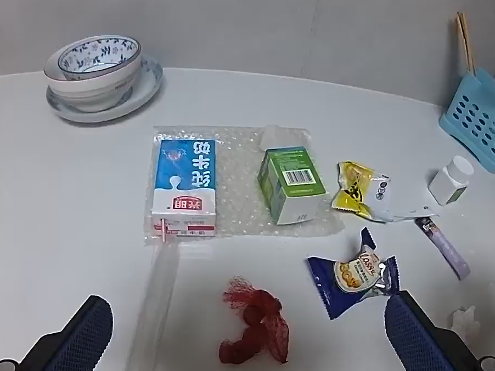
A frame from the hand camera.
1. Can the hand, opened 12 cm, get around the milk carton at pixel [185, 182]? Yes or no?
yes
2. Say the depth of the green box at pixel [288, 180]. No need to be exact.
35 cm
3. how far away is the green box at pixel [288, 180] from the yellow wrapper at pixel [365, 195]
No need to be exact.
13 cm
